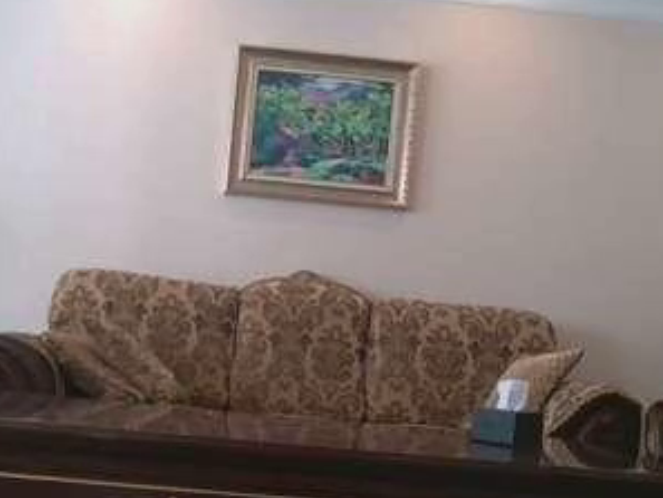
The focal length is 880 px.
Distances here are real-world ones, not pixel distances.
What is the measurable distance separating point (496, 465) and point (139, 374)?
1.628 m

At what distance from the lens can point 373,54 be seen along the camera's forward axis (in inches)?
154.60

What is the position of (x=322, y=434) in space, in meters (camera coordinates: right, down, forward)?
(-0.020, 0.400, 1.857)

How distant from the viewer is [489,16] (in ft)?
13.072

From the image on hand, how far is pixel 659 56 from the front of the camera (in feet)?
13.178

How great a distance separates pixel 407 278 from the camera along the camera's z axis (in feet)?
12.529

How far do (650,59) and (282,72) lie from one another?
1622mm

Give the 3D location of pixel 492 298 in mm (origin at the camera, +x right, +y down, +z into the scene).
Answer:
(693, 219, 3829)

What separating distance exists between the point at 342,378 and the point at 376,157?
1015mm

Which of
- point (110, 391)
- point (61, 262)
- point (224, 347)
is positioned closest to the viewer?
point (110, 391)

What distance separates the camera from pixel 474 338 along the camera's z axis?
3478 millimetres

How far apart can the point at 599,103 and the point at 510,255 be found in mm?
779

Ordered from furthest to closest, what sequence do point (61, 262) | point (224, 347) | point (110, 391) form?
point (61, 262) → point (224, 347) → point (110, 391)

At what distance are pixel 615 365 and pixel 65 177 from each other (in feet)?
8.233

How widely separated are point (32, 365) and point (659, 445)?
2.038 m

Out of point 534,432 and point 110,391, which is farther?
point 110,391

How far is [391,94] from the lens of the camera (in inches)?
153.44

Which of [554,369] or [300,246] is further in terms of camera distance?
[300,246]

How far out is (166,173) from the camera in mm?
3803

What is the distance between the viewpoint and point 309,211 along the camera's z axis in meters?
3.827

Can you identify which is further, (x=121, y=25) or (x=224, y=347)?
(x=121, y=25)

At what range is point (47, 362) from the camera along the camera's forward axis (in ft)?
9.281

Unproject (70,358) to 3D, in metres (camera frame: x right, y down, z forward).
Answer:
(-0.881, 0.369, 2.888)
